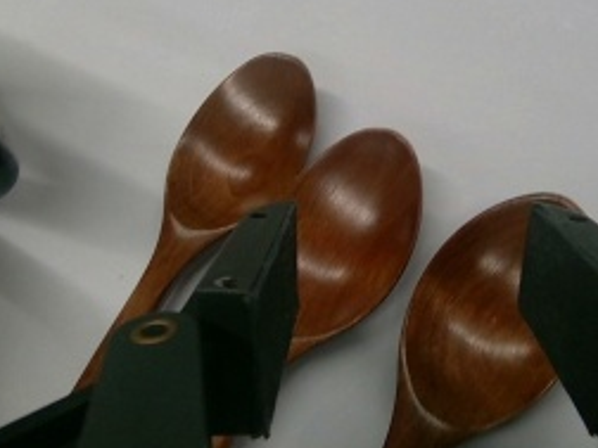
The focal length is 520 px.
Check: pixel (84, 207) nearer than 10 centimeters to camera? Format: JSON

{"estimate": false}

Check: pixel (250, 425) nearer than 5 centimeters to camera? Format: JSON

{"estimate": false}

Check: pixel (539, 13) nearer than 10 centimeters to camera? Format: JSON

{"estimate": false}

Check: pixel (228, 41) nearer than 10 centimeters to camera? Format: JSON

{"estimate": false}

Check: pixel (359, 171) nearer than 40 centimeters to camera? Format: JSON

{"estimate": true}

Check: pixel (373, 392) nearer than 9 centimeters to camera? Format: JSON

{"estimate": false}

